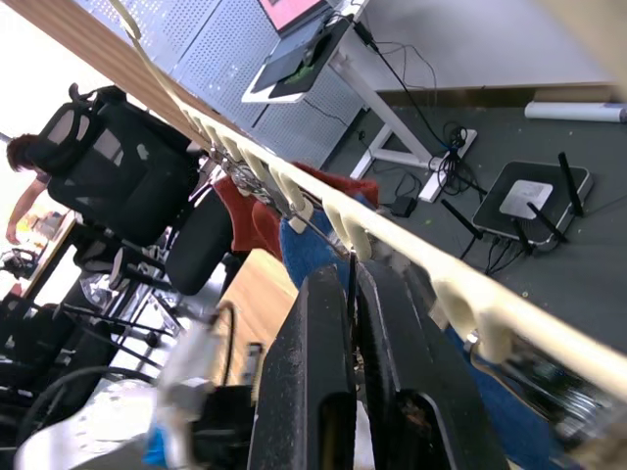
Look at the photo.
What distance is pixel (474, 319) from the camera at? I need it in cm. A rough figure will do.

7

What depth would a depth sensor at the camera report for pixel (398, 333)? I need it in cm. A rough figure will do.

7

Camera distance of pixel (483, 281)? I need it in cm. A rough figure will do.

7

Hey, which is nearer the camera, pixel (551, 352) or pixel (568, 223)?

pixel (551, 352)

How much further from the camera does pixel (551, 209) appear to be than pixel (249, 312)? I need it in cm. A rough figure will do.

38

Please estimate how far pixel (483, 281) lies from pixel (551, 209). I need it in cm. A rough figure will do.

110

